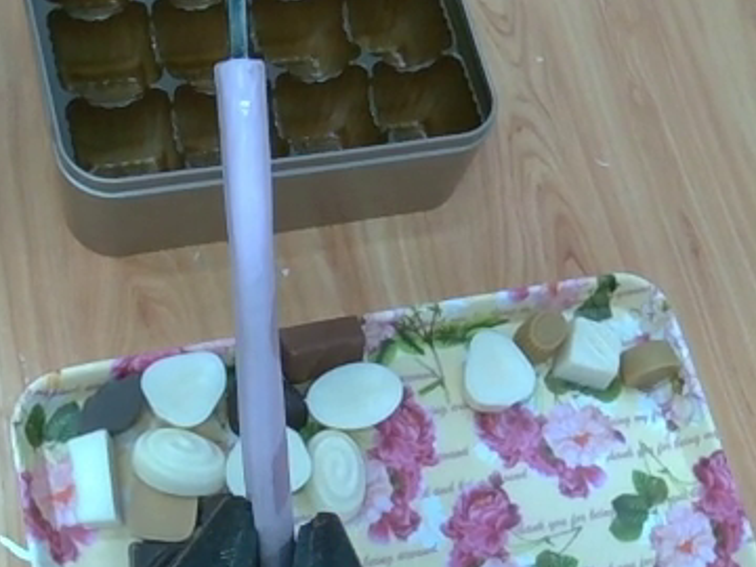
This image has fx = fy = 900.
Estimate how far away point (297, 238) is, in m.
0.41
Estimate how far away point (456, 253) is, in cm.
42.4
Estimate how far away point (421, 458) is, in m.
0.39
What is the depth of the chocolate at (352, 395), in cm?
36.9
